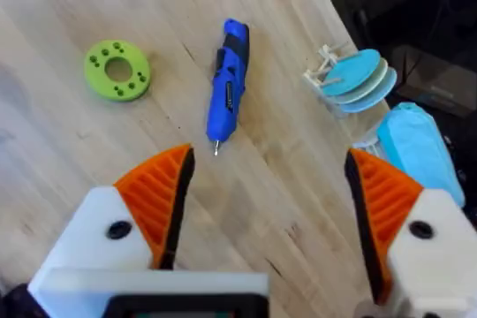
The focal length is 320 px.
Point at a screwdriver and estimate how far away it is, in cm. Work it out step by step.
Position in the image: (229, 80)
Opposite edges: (212, 85), (244, 89)
Size in pixels = sqrt((244 - 212)^2 + (89 - 85)^2) = 32 px
Real size: about 5.1 cm
Depth = focal length * real size / size in pixels = 320 * 5.1 / 32 = 51.0 cm
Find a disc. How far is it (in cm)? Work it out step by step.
Position in the image: (117, 69)
Opposite edges: (117, 40), (117, 100)
Size in pixels = 100 - 40 = 60 px
Real size: about 8.8 cm
Depth = focal length * real size / size in pixels = 320 * 8.8 / 60 = 46.9 cm
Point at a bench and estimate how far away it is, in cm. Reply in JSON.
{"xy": [49, 116], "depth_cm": 44.6}
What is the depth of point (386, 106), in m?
0.712
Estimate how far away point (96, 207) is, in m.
0.160
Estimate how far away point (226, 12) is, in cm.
56.1
